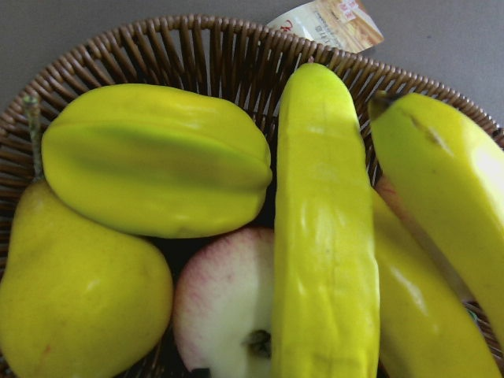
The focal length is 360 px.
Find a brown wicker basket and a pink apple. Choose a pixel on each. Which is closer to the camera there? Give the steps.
Brown wicker basket: at (239, 61), depth ≈ 18.9 cm
Pink apple: at (412, 224), depth ≈ 15.0 cm
Comparison: 15.0 < 18.9
Closer: pink apple
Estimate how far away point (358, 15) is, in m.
0.230
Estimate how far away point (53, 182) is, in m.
0.151
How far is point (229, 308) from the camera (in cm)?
14.5
